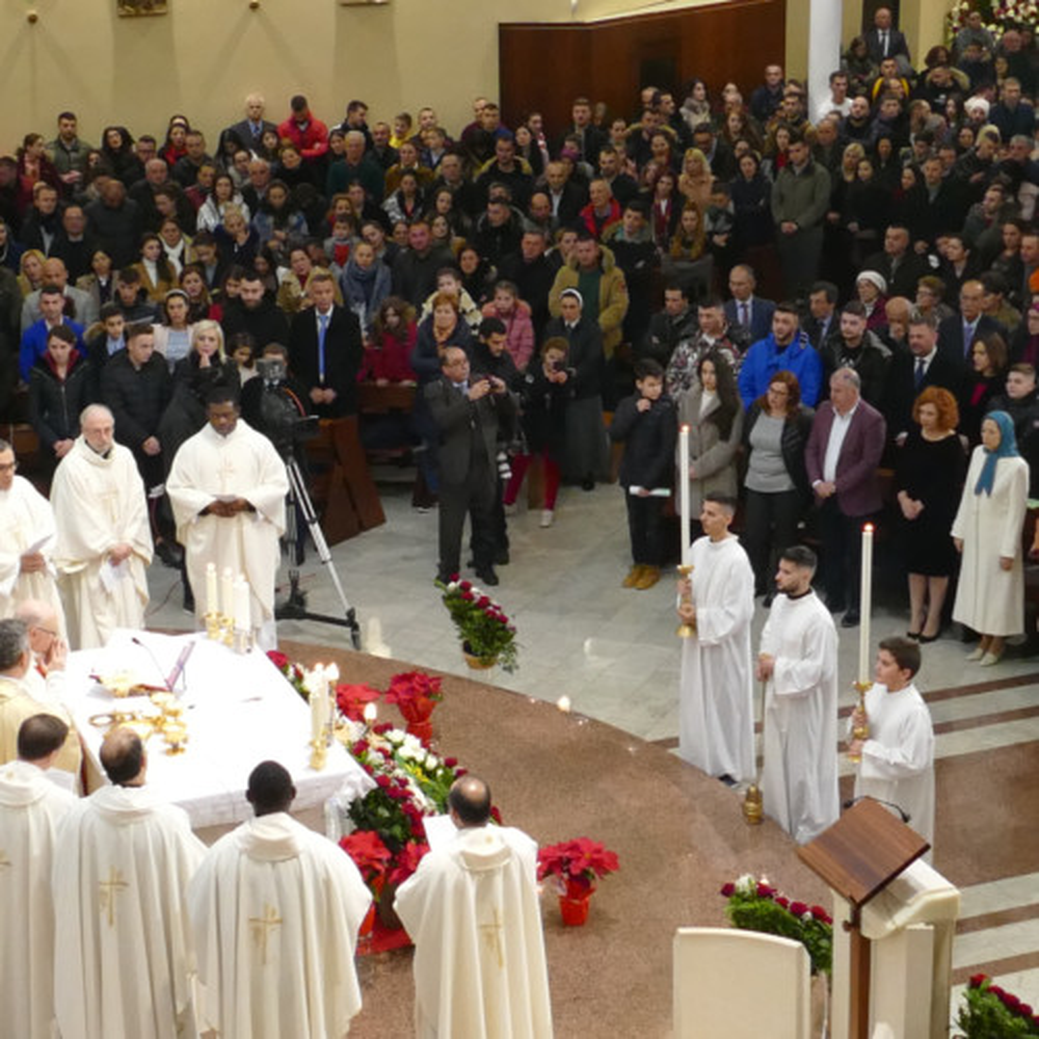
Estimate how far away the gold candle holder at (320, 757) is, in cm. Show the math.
Edges: (319, 744), (317, 771)
Actual span ≈ 11.5 cm
Span in the image = √((319 − 317)² + (771 − 744)²) = 27 px
Focal length ≈ 2010 px
Depth = focal length × actual span / span in the image = 2010 × 11.5 / 27 = 856.1 cm
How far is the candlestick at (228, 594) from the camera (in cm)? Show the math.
Edges: (229, 567), (228, 621)
Actual span ≈ 26.9 cm
Span in the image = √((229 − 228)² + (621 − 567)²) = 54 px
Depth = focal length × actual span / span in the image = 2010 × 26.9 / 54 = 1001.3 cm
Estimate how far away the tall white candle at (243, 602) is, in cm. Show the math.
Edges: (241, 574), (244, 630)
Actual span ≈ 27.3 cm
Span in the image = √((244 − 241)² + (630 − 574)²) = 56 px
Depth = focal length × actual span / span in the image = 2010 × 27.3 / 56 = 979.9 cm
